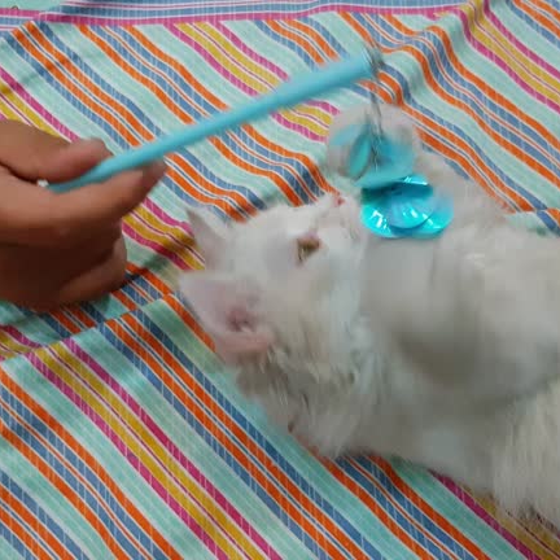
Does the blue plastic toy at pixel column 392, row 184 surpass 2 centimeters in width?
yes
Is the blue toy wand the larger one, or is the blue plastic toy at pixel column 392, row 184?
The blue toy wand is larger.
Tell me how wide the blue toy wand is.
Something like 0.7 centimeters.
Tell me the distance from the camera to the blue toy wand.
It's 43.5 centimeters away.
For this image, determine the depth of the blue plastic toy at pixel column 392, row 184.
Somewhere near 49.3 centimeters.
